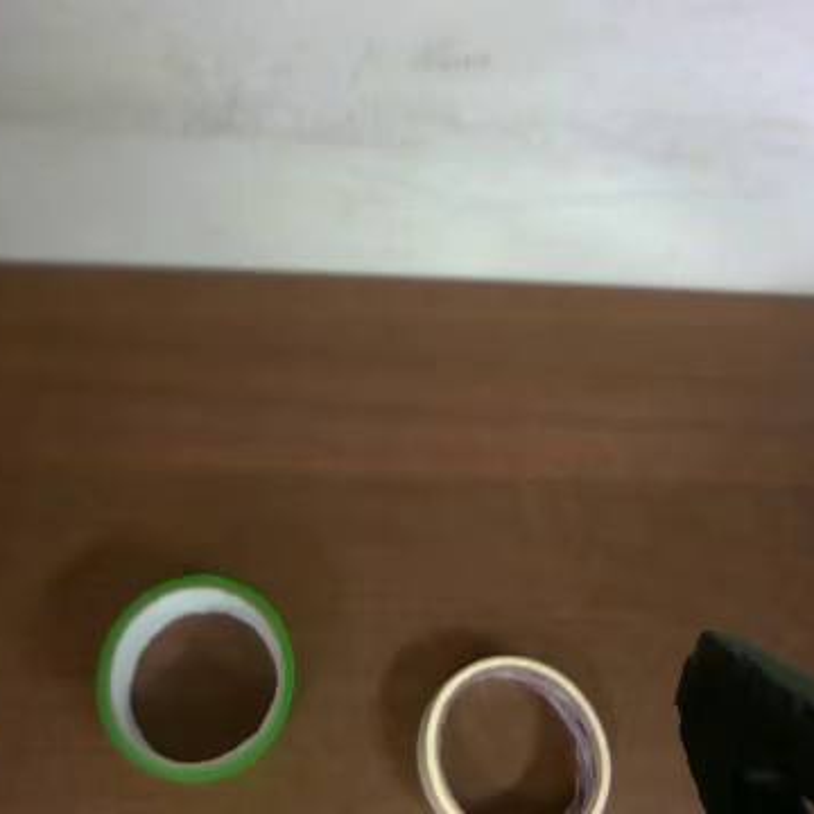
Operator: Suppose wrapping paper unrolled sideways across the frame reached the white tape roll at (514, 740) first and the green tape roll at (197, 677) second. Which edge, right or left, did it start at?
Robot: right
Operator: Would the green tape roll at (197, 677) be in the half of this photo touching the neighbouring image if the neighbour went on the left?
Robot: yes
